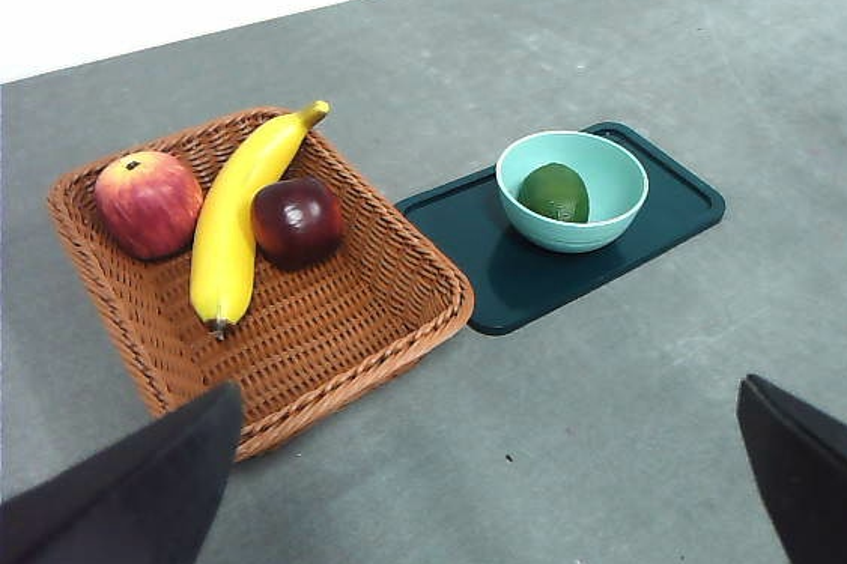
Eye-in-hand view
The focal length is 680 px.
- I need the width of the dark green avocado.
- Maybe 5.4 centimetres.
- Give me the depth of the dark tray.
- I'd say 59.4 centimetres.
- How much is the width of the dark maroon fruit?
- The dark maroon fruit: about 6.2 centimetres.
- The red apple — depth?
- Its depth is about 47.9 centimetres.
